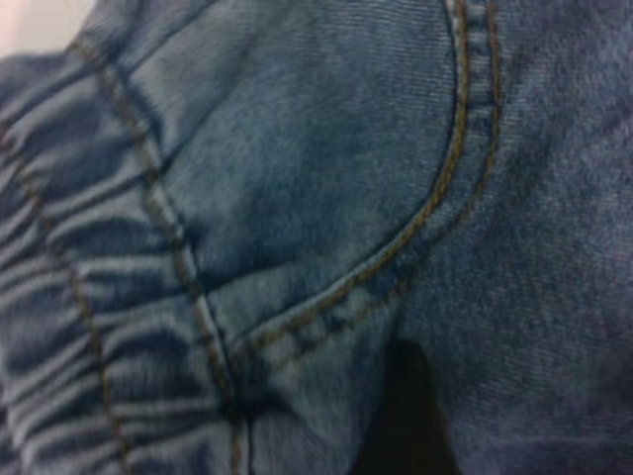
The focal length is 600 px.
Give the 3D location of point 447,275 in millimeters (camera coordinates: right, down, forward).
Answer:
(26, 7, 125)

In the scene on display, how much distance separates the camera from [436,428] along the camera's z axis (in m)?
0.092

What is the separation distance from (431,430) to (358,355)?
0.119 feet

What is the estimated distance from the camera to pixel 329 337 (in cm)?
12.8

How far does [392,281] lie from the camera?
127 mm

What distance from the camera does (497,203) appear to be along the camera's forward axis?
12.4 centimetres

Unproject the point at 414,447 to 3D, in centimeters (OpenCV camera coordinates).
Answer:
(1.3, 2.9, 8.7)

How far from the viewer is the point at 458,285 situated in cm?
12.4

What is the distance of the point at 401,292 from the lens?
127mm

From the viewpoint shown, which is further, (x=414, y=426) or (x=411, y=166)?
(x=411, y=166)

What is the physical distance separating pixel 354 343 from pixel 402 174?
3.7 centimetres

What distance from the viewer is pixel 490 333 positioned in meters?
0.121

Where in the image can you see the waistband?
(59,327)

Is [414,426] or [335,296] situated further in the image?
[335,296]

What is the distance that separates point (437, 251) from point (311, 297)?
0.029 m

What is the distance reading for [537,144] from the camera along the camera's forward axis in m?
0.123
